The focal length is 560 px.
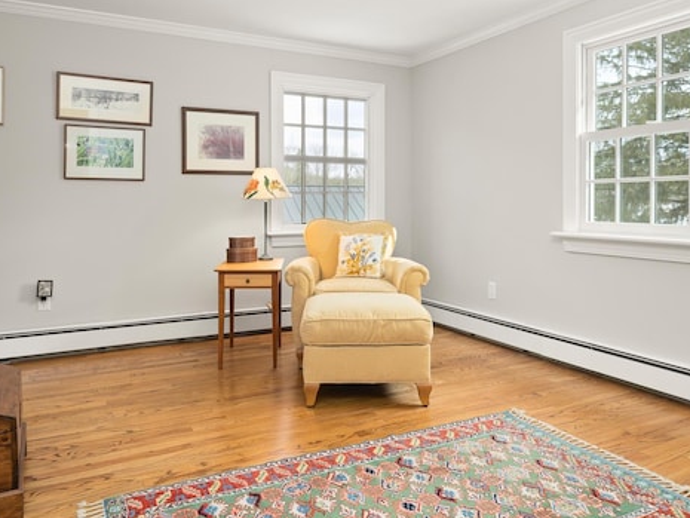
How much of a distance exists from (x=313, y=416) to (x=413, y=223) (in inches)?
108

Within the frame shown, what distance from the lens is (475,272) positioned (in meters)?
4.43

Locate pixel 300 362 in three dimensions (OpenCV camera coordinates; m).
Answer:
(-0.29, 0.66, 3.56)

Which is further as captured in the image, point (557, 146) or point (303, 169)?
point (303, 169)

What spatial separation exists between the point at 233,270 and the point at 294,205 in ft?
4.41

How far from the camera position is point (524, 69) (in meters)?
3.91

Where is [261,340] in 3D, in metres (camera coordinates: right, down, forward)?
(-0.63, 0.62, 4.24)

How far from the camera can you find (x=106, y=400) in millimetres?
2933

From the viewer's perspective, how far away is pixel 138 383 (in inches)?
126

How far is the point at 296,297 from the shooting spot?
3405 mm

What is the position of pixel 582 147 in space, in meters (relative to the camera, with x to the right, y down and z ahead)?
(1.48, -0.70, 3.57)

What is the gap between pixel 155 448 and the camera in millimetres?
2347

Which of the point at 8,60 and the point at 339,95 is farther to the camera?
the point at 339,95

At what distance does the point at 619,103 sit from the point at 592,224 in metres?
0.73

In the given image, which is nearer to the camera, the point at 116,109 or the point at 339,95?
the point at 116,109

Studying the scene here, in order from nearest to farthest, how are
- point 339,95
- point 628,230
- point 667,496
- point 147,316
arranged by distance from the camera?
point 667,496, point 628,230, point 147,316, point 339,95

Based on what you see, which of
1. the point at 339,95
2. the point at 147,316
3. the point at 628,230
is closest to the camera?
the point at 628,230

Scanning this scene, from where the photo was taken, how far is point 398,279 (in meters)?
3.55

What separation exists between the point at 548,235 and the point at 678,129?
1005mm

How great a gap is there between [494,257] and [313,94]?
199cm

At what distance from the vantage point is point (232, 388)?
314 centimetres

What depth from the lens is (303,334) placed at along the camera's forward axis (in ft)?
9.28

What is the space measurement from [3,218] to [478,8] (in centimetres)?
343
